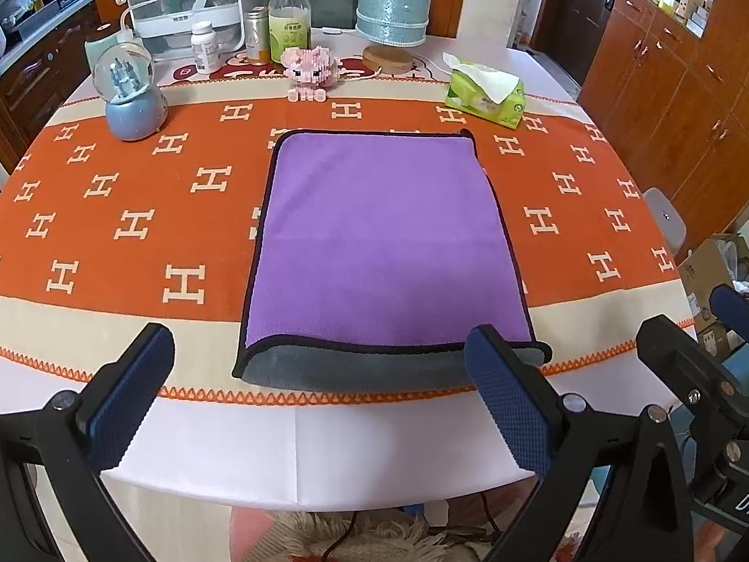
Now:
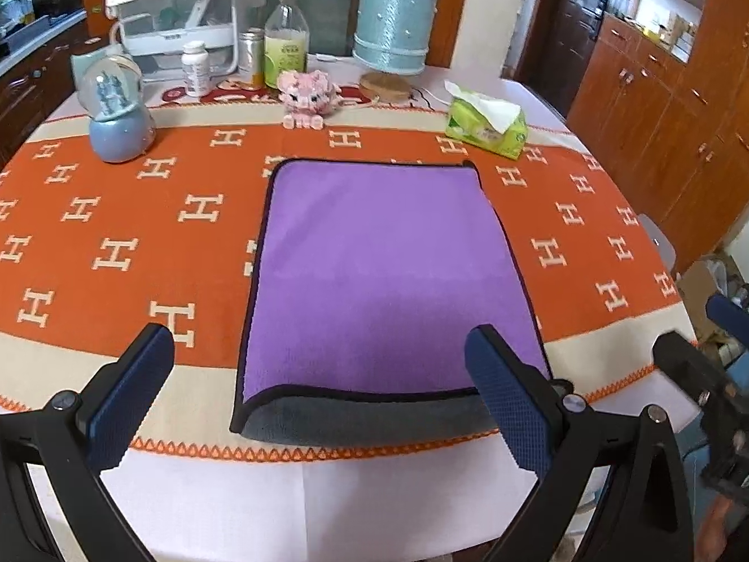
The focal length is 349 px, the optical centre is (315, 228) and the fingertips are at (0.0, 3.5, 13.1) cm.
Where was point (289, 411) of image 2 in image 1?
[284, 358]
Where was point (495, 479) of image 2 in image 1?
[481, 432]
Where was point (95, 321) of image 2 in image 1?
[117, 284]
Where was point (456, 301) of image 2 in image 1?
[447, 263]
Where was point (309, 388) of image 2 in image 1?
[303, 338]
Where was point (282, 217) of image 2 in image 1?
[284, 185]
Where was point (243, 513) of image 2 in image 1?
[242, 453]
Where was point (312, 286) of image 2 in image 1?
[310, 247]
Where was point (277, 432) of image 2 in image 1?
[274, 378]
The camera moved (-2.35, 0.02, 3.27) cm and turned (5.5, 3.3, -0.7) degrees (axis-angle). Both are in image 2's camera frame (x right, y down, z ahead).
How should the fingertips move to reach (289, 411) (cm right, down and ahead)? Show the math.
Match in image 1: (284, 358)
Lens distortion: large, but it has little effect on this depth
Corrected for the turn = (284, 358) rotated by (-5.5, -3.3, 0.7) degrees = (260, 398)
Shift in x = 260 - 289 = -29 px
Pixels from centre = 260 - 315 = -55 px
Depth = (focal length * move right - pixels from centre * move ahead) / shift = (349 * (-2.35) - (-55) * 3.27) / (-29) = (-820.15 - (-179.85)) / (-29) = -640.3 / (-29) = 22.1 cm
Right of the camera: about -1.9 cm
Down from the camera: about 12.9 cm
Offset = (right, down, depth) - fingertips = (-1.9, 12.9, 22.1) - (0.0, 3.5, 13.1) = (-1.9, 9.4, 9.0) cm
Would the fingertips close on that exact spot? no
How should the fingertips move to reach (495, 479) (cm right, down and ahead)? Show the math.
Match in image 1: (481, 432)
Lens distortion: too large to triangulate
Estimated depth: about 20.3 cm
Right of the camera: about 14.9 cm
Down from the camera: about 20.7 cm
Offset = (right, down, depth) - fingertips = (14.9, 20.7, 20.3) - (0.0, 3.5, 13.1) = (14.9, 17.2, 7.2) cm
Would the fingertips close on that exact spot? no
